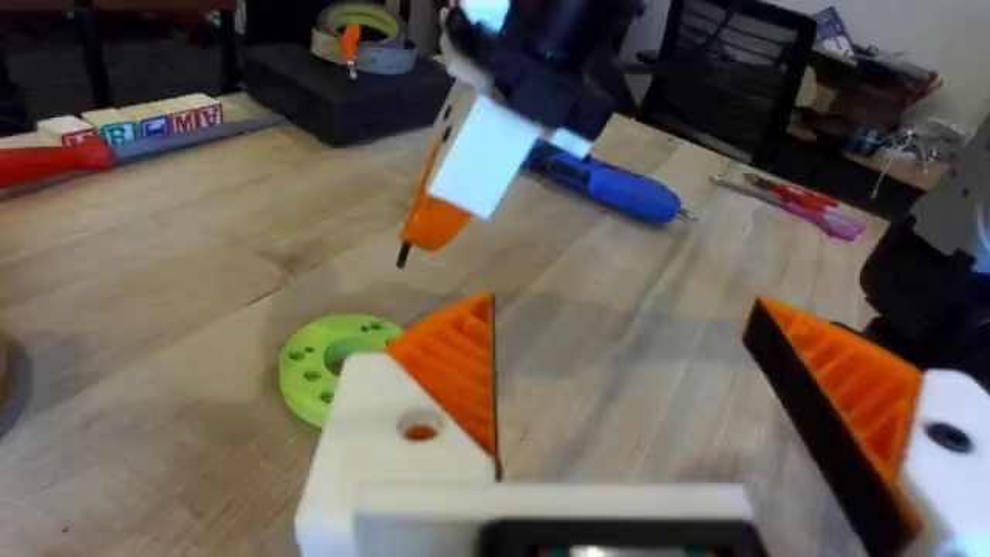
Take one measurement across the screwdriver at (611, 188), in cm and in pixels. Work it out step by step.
Actual size ~ 4.2 cm
Edges: (605, 204), (619, 169)
Size in the image = sqrt((619 - 605)**2 + (204 - 169)**2) = 38 px
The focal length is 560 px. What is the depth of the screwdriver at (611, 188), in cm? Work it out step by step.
Depth = focal length * actual size / size in the image = 560 * 4.2 / 38 = 61.9 cm
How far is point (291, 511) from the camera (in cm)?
28.6
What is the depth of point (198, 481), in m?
0.288
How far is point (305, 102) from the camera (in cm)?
61.4
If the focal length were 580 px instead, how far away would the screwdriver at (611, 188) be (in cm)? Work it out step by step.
Depth = focal length * actual size / size in the image = 580 * 4.2 / 38 = 64.1 cm
